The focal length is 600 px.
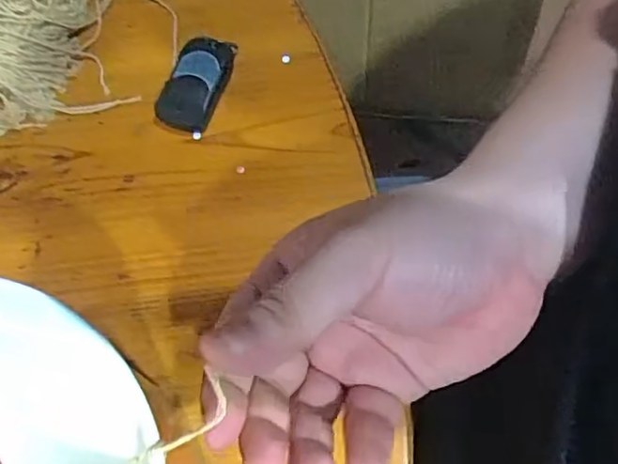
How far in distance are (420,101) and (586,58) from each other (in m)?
0.397

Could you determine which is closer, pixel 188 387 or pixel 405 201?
pixel 405 201

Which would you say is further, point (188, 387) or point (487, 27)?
point (487, 27)

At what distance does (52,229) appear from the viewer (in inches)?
14.24

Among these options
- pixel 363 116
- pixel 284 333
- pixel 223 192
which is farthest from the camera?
pixel 363 116

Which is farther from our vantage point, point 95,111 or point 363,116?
point 363,116

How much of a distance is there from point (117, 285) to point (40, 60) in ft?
0.527

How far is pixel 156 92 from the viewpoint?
1.270 ft

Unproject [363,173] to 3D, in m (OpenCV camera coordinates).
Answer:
(0.033, -0.036, 0.363)

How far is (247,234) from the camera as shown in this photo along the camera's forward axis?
35.2 centimetres

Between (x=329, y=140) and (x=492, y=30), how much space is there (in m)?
0.314

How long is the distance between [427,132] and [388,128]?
0.048 meters

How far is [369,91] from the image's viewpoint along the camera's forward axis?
2.197ft

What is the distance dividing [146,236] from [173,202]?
26 millimetres

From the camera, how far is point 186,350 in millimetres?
332

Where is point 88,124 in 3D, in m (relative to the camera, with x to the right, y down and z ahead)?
(-0.142, -0.069, 0.386)

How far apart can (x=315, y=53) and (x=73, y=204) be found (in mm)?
180

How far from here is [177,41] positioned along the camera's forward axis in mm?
402

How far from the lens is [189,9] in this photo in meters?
0.409

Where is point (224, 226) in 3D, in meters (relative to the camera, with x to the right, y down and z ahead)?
(-0.050, -0.003, 0.355)

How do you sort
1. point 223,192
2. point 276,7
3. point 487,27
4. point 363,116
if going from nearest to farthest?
1. point 223,192
2. point 276,7
3. point 487,27
4. point 363,116

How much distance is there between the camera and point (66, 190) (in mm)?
371

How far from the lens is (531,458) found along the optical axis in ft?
0.788
